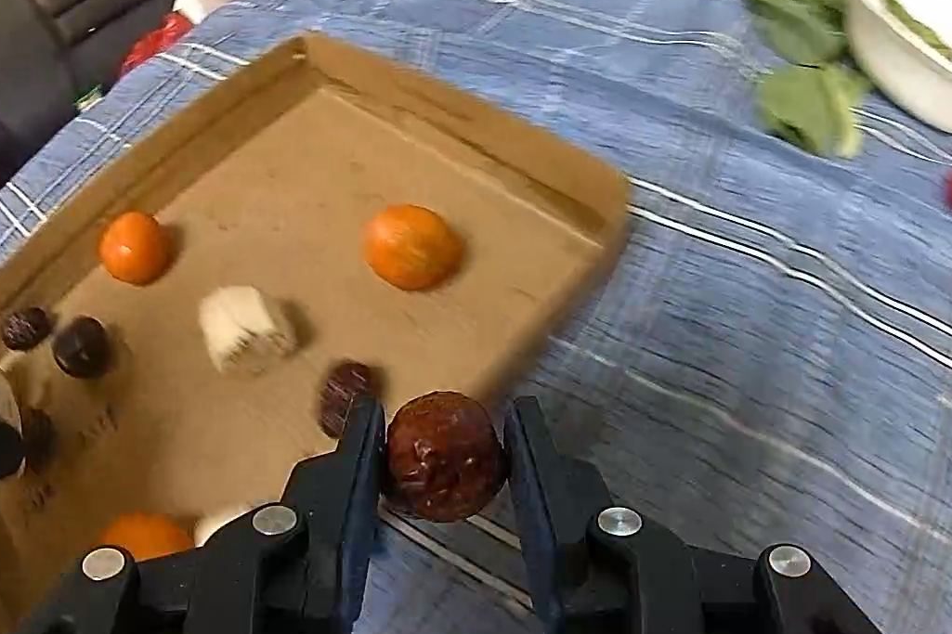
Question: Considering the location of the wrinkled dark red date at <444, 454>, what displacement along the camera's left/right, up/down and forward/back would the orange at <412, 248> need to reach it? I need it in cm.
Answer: 1.0 to the right; 4.1 down; 9.7 back

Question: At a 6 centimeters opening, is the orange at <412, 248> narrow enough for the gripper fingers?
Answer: yes

